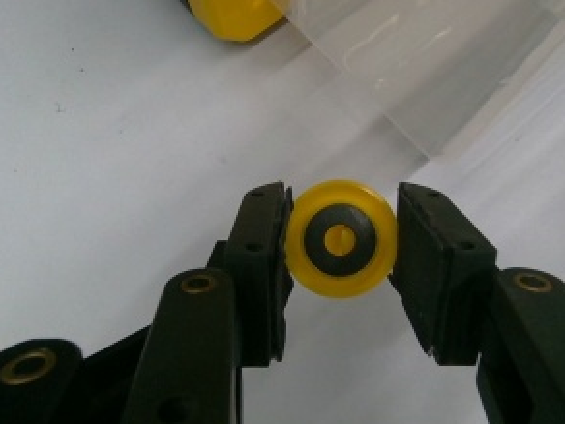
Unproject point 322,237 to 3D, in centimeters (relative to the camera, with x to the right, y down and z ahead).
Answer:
(0.9, 0.6, 9.4)

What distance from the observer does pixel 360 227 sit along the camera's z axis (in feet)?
0.30

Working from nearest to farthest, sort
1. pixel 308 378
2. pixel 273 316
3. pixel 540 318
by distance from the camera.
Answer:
pixel 540 318 → pixel 273 316 → pixel 308 378

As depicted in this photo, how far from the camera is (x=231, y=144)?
0.16 metres

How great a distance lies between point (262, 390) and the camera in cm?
13.2

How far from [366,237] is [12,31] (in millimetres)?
186

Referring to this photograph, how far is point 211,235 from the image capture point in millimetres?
152

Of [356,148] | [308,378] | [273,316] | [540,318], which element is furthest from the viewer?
[356,148]

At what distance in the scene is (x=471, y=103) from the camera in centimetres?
15.6

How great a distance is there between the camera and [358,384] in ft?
0.43

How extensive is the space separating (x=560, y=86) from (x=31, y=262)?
20.8 cm

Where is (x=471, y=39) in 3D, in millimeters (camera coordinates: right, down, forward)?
(76, -70, 165)

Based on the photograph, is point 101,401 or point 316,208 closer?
point 101,401

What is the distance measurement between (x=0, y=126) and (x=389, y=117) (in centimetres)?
15.3

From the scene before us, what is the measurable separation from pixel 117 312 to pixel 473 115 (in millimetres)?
146

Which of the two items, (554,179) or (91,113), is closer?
(554,179)

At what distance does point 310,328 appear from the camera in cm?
13.7

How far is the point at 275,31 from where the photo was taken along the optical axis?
0.18 m

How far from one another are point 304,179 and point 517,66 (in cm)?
9.6

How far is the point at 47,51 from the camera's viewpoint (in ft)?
0.61

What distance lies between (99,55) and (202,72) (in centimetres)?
4.5

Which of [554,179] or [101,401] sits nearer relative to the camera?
[101,401]

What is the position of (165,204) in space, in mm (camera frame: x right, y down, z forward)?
(-42, -3, 157)
